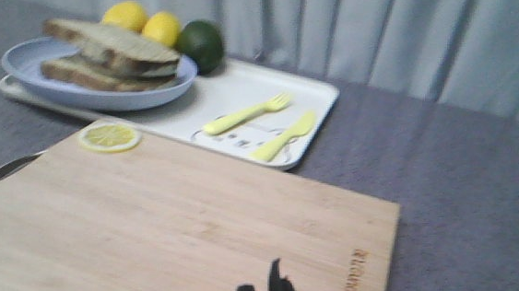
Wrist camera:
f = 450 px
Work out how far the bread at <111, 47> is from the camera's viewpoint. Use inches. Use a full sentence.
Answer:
The bread at <111, 47> appears at a camera distance of 20.5 in.
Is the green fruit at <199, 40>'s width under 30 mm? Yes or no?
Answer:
no
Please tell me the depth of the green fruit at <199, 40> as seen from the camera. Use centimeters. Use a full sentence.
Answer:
The depth of the green fruit at <199, 40> is 64.6 cm.
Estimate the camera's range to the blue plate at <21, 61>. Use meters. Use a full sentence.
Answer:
The z-distance from the camera to the blue plate at <21, 61> is 0.564 m.
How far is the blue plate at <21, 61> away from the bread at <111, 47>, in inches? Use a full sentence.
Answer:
The real-world distance between the blue plate at <21, 61> and the bread at <111, 47> is approximately 5.1 in.
